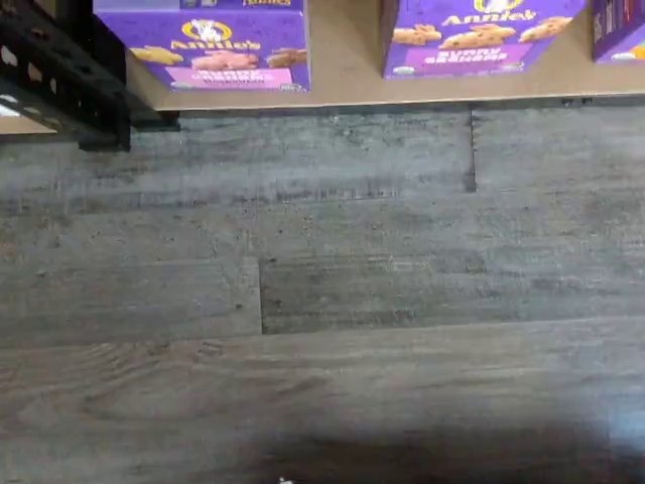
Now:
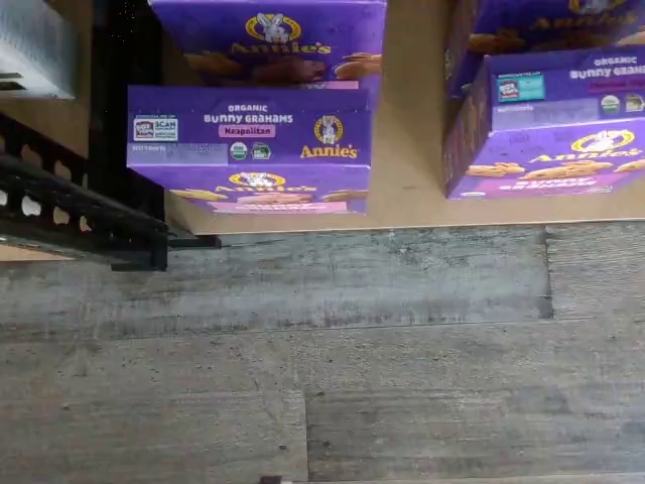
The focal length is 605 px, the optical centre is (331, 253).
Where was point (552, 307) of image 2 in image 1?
[475, 182]
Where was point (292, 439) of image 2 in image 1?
[248, 299]
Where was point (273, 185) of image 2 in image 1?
[221, 38]
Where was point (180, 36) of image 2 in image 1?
out of view
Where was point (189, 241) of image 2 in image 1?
[151, 121]
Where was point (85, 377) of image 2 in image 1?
[58, 248]
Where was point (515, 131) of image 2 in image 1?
out of view
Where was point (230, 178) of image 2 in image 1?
[183, 29]
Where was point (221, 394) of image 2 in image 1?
[183, 261]
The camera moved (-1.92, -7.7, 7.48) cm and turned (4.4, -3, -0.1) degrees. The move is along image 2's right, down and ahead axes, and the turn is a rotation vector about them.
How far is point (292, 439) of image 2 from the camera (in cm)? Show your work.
Same point in image 1: (248, 299)
Lens distortion: small
With the camera's turn undone = (248, 299) rotated by (-4.4, 3, 0.1) degrees = (279, 346)
Shift in y = 346 - 439 = -93 px
Pixels from centre = 346 - 253 = 93 px
Depth = (focal length * move down - pixels from centre * move ahead) / shift = (605 * (-7.7) - 93 * 7.48) / (-93) = (-4658.5 - 695.64) / (-93) = -5354.14 / (-93) = 57.6 cm
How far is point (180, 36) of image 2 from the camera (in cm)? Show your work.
Same point in image 1: out of view, so can't triangulate
Depth by eye ~ 39.1 cm
